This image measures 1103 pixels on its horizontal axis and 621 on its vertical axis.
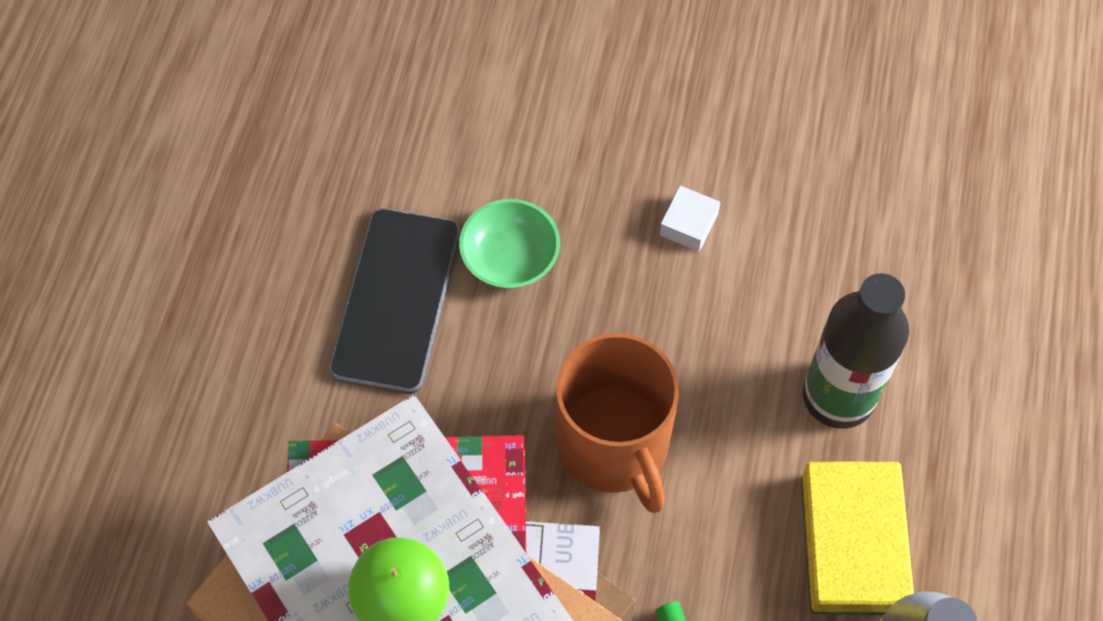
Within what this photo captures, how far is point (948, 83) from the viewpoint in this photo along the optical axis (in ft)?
4.410

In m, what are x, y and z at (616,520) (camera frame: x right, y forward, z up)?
(0.048, 1.174, -0.155)

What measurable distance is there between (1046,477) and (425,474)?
1.574 feet

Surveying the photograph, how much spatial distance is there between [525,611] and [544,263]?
0.345 metres

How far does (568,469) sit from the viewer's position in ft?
3.888

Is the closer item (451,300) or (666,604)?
(666,604)

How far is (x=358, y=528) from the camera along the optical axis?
1.019 metres

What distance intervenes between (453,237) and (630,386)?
19.1cm

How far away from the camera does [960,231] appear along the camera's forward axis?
1.282 meters

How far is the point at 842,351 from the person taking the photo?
110.0cm

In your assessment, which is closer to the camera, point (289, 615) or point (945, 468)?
point (289, 615)

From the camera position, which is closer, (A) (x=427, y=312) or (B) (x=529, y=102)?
(A) (x=427, y=312)

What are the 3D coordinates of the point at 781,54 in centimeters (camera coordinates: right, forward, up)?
(19.6, 135.6, 21.9)

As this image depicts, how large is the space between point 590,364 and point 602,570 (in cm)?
15.1

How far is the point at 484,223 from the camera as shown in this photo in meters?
1.271

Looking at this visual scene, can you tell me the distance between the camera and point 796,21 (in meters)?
1.372

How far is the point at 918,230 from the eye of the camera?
1.282m
